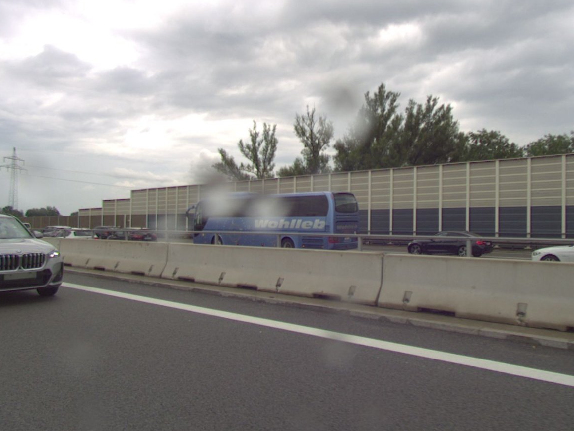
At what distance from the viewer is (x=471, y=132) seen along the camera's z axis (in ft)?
206

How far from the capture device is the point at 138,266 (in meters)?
12.6

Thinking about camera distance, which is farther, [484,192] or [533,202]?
[484,192]

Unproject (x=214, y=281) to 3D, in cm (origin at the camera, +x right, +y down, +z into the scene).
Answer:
(-153, 135, 1045)

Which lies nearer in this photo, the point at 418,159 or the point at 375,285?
the point at 375,285

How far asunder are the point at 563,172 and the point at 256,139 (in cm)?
4945

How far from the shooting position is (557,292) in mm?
6119

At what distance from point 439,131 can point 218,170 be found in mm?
33088

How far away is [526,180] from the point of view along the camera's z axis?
102 ft

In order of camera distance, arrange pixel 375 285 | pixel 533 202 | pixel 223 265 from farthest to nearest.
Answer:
pixel 533 202 > pixel 223 265 > pixel 375 285

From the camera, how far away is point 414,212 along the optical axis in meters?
36.3

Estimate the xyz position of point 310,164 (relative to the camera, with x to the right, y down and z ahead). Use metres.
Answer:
(3.07, -6.38, 63.05)

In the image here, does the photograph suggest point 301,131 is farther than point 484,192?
Yes

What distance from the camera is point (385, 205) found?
125 feet

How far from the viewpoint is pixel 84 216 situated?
241 ft

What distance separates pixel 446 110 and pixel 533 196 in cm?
3276

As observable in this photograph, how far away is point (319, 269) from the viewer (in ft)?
28.7

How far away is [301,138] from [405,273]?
5661cm

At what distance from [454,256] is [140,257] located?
27.2 feet

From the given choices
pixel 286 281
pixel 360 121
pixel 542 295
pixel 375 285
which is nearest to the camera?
pixel 542 295

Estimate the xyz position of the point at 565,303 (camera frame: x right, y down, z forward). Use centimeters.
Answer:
(343, 106, 602)

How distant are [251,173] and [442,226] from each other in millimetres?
43195

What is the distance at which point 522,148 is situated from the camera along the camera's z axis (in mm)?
65324
